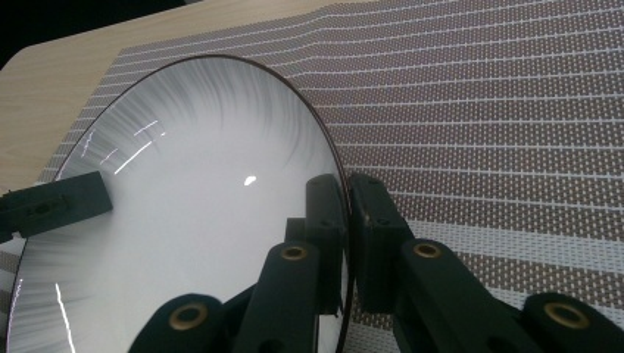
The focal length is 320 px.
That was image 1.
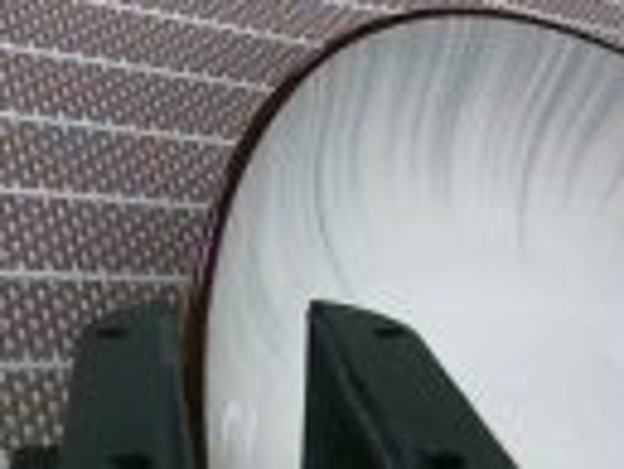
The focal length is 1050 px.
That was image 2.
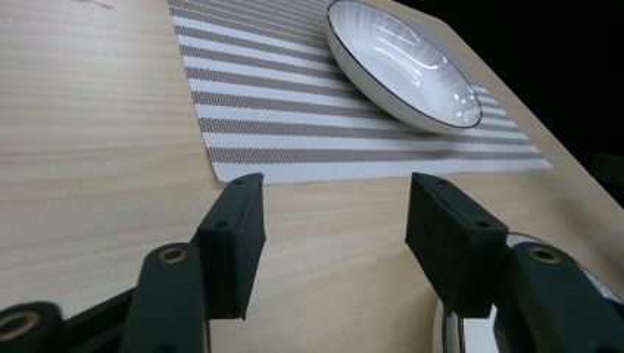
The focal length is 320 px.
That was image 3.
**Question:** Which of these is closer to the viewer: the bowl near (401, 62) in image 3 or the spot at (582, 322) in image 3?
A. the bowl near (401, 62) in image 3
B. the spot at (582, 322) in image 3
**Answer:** B. the spot at (582, 322) in image 3

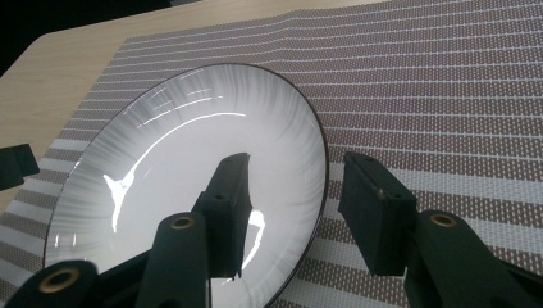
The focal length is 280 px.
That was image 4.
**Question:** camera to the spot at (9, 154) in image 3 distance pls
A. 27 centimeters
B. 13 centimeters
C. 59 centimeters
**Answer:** B. 13 centimeters

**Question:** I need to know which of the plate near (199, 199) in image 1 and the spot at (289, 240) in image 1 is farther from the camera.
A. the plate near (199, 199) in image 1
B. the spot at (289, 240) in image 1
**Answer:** A. the plate near (199, 199) in image 1

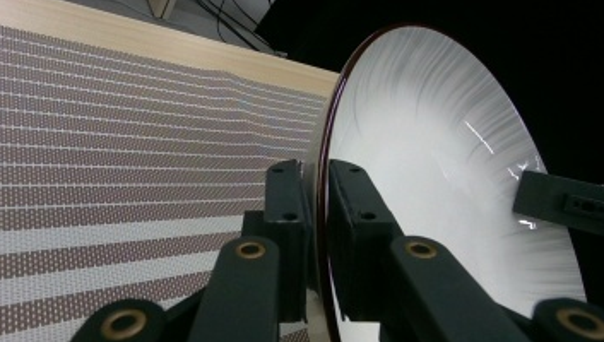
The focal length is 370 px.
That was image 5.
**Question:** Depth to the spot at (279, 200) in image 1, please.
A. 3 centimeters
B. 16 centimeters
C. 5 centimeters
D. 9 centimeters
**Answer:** B. 16 centimeters

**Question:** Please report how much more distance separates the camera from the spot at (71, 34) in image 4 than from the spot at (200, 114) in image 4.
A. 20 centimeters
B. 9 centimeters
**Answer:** A. 20 centimeters

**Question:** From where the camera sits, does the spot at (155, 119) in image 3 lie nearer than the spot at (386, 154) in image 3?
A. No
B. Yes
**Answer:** B. Yes

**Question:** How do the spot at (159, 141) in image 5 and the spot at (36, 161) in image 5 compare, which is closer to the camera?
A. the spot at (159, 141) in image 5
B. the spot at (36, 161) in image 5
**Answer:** B. the spot at (36, 161) in image 5

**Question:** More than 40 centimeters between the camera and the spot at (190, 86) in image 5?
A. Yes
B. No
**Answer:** B. No

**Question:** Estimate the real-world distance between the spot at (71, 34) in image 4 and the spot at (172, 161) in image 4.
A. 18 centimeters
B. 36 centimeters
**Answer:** B. 36 centimeters

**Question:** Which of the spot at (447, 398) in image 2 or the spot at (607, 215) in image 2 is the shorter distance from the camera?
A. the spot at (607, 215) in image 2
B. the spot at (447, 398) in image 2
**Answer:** B. the spot at (447, 398) in image 2

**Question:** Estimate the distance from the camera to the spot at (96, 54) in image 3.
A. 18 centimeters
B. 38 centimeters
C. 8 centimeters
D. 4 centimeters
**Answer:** A. 18 centimeters

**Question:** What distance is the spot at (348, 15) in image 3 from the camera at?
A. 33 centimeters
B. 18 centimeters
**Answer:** A. 33 centimeters

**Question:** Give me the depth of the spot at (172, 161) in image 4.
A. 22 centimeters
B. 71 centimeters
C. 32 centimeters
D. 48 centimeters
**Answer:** A. 22 centimeters

